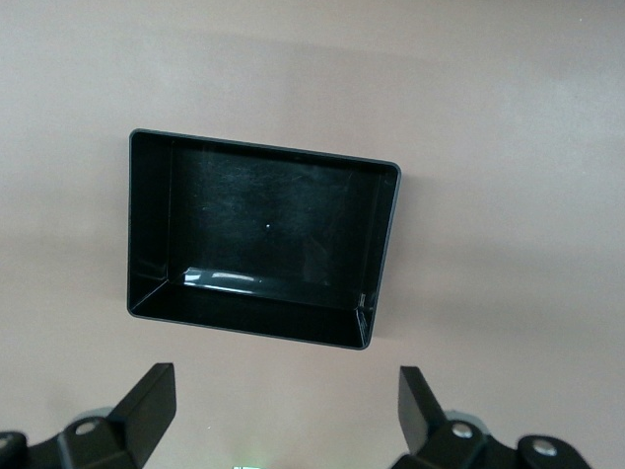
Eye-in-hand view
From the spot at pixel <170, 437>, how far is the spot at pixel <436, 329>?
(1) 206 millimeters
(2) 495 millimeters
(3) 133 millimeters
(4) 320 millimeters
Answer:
(2) 495 millimeters
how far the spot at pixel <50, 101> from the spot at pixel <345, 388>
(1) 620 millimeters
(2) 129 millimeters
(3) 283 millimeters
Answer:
(1) 620 millimeters
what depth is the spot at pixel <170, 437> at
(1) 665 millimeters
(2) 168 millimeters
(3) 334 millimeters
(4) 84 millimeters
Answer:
(1) 665 millimeters
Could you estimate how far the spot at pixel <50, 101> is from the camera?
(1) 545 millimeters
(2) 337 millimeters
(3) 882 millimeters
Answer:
(1) 545 millimeters
